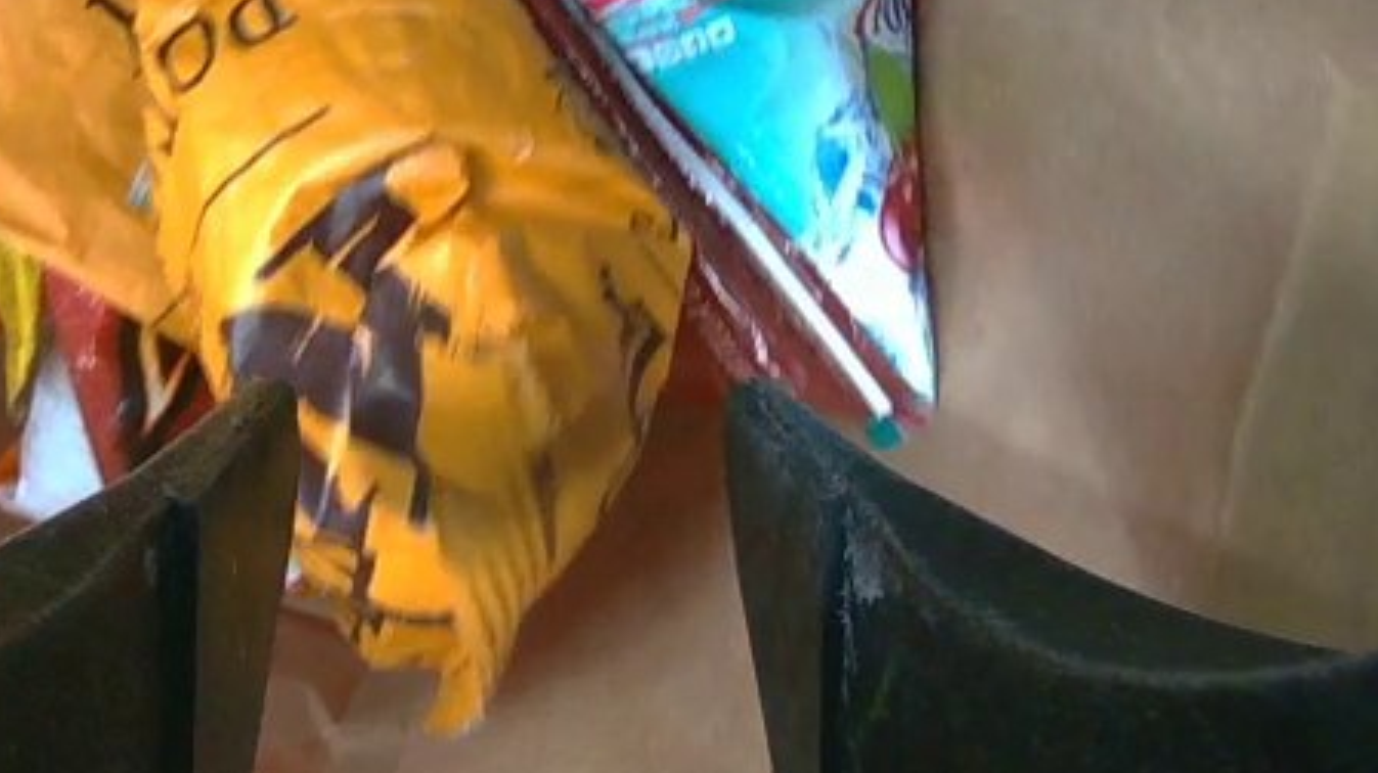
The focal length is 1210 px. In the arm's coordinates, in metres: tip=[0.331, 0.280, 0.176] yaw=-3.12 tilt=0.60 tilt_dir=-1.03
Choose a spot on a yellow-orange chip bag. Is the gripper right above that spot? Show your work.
Yellow-orange chip bag: at (406, 237)
Spot straight below the gripper: (514, 390)
Gap right in the picture ≈ -0.016 m
Gap up in the picture ≈ 0.018 m
Picture right, in the arm's axes = (cos(yaw), sin(yaw)) = (cos(-3.12), sin(-3.12)) = (-1.000, -0.022)
Picture up, in the arm's axes = (-sin(yaw), cos(yaw)) = (0.022, -1.000)
Move = gap right · picture right + gap up · picture up = -0.016 · (-1.000, -0.022) + 0.018 · (0.022, -1.000) = (0.016, -0.018) m
Target = tip + move = (0.331, 0.280) + (0.016, -0.018) = (0.347, 0.262) m
Distance to move = √(0.016² + (-0.018)²) = 0.024 m
Lined up (within 0.02 m)? 0.024 ≥ 0.02, so no
